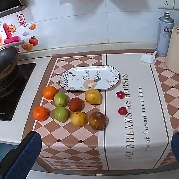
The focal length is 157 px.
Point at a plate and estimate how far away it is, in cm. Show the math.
Pixel: (90, 78)
Opposite edges: (59, 80), (120, 77)
Size in the image = sqrt((120 - 59)**2 + (80 - 77)**2) = 61 px
True size ~ 28.3 cm
Depth = focal length * true size / size in the image = 157 * 28.3 / 61 = 72.8 cm
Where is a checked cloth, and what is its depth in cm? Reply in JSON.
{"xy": [69, 144], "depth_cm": 51.8}
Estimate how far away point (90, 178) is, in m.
1.10
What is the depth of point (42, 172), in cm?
113.7
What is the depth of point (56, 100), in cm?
60.5
